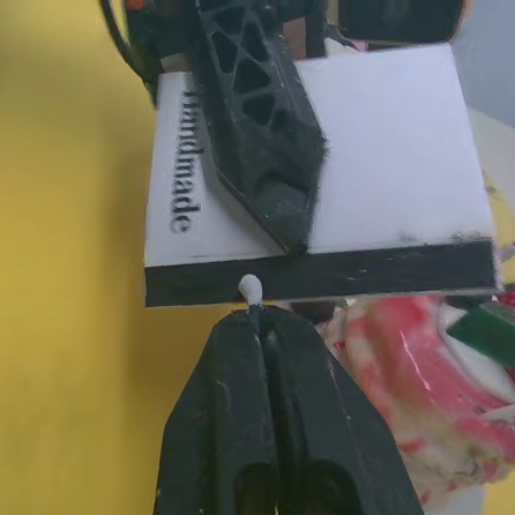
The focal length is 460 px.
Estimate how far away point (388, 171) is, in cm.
10.4
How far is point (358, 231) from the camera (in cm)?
10.0
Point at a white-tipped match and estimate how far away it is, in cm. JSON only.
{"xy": [251, 289], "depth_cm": 10.0}
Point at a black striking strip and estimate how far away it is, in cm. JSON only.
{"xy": [462, 266], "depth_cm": 9.4}
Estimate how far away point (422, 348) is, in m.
0.16
